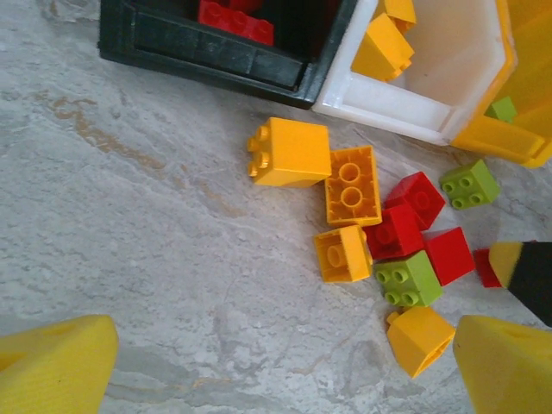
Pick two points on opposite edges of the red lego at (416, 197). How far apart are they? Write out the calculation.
Real size ~ 3.6 cm
Endpoints: (397, 185), (439, 212)
Apparent size = sqrt((439 - 397)**2 + (212 - 185)**2) = 50 px
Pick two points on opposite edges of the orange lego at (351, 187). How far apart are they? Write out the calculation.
Real size ~ 3.3 cm
Endpoints: (325, 190), (378, 185)
Apparent size = sqrt((378 - 325)**2 + (190 - 185)**2) = 53 px
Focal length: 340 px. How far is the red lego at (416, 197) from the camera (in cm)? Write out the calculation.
Depth = focal length * real size / apparent size = 340 * 3.6 / 50 = 24.5 cm
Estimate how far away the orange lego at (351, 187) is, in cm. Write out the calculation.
Depth = focal length * real size / apparent size = 340 * 3.3 / 53 = 21.2 cm
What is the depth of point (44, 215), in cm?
16.2
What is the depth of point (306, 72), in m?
0.194
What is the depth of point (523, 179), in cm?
34.5
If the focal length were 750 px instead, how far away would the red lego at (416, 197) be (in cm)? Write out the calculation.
Depth = focal length * real size / apparent size = 750 * 3.6 / 50 = 54.0 cm
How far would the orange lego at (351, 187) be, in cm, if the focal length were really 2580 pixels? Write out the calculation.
Depth = focal length * real size / apparent size = 2580 * 3.3 / 53 = 160.6 cm
